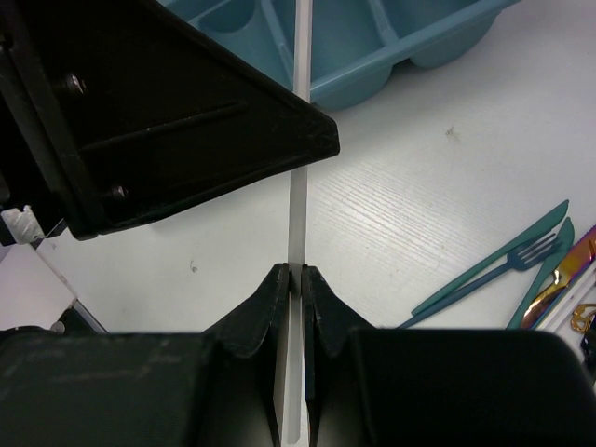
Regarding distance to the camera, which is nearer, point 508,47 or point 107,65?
point 107,65

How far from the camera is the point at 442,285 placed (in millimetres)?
369

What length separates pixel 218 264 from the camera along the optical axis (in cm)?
46.4

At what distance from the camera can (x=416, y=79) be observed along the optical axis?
1.500 feet

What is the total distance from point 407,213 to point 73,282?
1.584 feet

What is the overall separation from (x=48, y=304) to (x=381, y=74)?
0.560 meters

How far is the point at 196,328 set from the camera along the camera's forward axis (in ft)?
1.459

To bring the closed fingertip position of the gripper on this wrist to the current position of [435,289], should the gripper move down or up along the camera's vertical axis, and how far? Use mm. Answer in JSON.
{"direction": "down", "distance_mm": 47}

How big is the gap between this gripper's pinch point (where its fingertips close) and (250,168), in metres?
0.051

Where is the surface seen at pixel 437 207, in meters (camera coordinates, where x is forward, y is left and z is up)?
(0.396, -0.154, 0.016)

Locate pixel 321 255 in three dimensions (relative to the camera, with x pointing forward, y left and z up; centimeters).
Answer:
(42.3, -3.1, -3.9)

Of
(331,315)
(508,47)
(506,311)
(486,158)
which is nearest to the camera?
(331,315)

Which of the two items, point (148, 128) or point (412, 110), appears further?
point (412, 110)

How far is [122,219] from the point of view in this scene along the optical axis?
0.341 ft

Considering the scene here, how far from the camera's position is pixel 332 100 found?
0.434m

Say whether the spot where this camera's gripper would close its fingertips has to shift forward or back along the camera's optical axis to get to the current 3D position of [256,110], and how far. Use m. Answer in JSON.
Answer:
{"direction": "back", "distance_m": 0.035}

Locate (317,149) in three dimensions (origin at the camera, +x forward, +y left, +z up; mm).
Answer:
(125, -8, 25)

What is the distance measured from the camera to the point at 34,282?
562 millimetres

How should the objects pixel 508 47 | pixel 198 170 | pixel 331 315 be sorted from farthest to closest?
pixel 508 47 → pixel 198 170 → pixel 331 315

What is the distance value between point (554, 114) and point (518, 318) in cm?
22.3

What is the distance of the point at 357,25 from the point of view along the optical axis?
0.477m

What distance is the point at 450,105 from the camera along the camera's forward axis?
430 millimetres

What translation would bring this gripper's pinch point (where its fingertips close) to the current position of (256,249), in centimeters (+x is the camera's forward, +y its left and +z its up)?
(30.4, 4.7, -1.3)

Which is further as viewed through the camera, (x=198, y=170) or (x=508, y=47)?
(x=508, y=47)

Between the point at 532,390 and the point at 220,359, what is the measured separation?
30 millimetres

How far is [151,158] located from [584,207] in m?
0.401

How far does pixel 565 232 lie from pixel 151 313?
1.559ft
